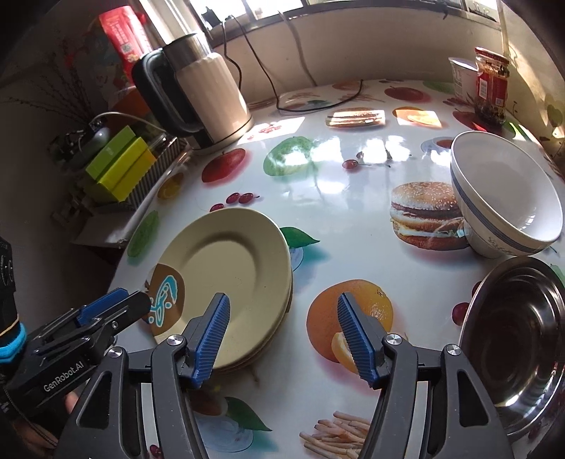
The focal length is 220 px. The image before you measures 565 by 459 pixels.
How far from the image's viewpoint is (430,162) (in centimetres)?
19.7

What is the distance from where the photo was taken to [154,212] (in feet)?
1.09

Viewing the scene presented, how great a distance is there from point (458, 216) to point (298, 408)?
21.2 centimetres

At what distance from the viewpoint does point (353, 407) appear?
10.9cm

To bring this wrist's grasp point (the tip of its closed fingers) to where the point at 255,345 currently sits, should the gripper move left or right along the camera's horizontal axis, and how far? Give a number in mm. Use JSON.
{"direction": "left", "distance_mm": 18}

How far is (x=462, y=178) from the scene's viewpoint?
3.71 inches

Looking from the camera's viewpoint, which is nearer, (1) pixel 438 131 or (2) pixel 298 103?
(1) pixel 438 131

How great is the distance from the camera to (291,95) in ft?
1.44

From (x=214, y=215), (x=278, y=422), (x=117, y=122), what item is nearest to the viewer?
(x=278, y=422)

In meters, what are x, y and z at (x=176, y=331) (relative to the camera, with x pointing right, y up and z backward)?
(-0.091, -0.078, -0.158)

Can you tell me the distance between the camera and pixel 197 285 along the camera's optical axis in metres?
0.18

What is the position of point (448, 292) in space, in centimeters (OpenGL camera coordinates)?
(12.6, -4.0, -12.6)

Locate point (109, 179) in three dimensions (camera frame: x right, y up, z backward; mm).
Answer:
(-372, 130, -344)

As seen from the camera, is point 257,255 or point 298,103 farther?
point 298,103

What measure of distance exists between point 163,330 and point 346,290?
159 mm

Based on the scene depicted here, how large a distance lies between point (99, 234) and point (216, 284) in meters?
0.51

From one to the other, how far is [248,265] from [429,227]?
0.16 m

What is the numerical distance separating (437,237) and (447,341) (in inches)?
3.48

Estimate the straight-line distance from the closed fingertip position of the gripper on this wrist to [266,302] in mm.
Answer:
21

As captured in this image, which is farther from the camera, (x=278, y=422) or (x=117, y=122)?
(x=117, y=122)

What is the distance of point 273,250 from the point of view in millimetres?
165

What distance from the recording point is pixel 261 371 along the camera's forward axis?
14.5 cm

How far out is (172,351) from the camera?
0.07 meters

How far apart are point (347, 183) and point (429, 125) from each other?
0.18m

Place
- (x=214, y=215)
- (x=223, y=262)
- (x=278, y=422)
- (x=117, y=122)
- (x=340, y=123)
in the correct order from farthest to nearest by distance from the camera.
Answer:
(x=117, y=122) → (x=340, y=123) → (x=214, y=215) → (x=223, y=262) → (x=278, y=422)

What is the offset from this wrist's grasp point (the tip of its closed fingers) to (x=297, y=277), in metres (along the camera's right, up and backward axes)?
(0.011, 0.005, -0.051)

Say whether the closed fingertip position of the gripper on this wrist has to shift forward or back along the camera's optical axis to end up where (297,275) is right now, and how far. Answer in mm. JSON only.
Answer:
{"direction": "forward", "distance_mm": 52}
